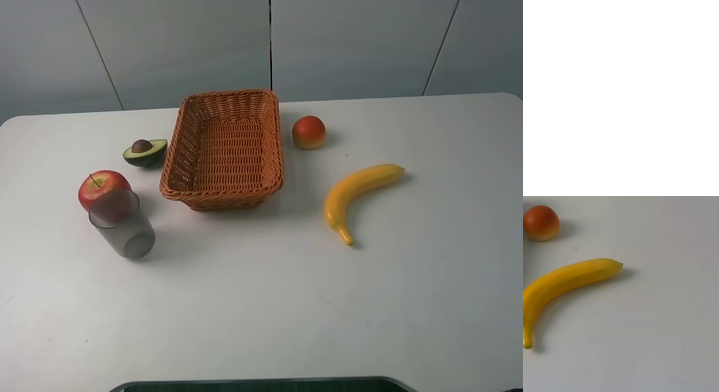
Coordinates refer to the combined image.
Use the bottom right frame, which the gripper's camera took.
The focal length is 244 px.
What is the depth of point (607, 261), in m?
0.396
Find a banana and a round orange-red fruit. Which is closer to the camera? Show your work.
Banana: at (560, 286), depth ≈ 38.5 cm
Round orange-red fruit: at (541, 223), depth ≈ 46.9 cm
Depths: 38.5 < 46.9
Answer: banana
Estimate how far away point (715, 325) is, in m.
0.364
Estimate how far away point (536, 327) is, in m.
0.373
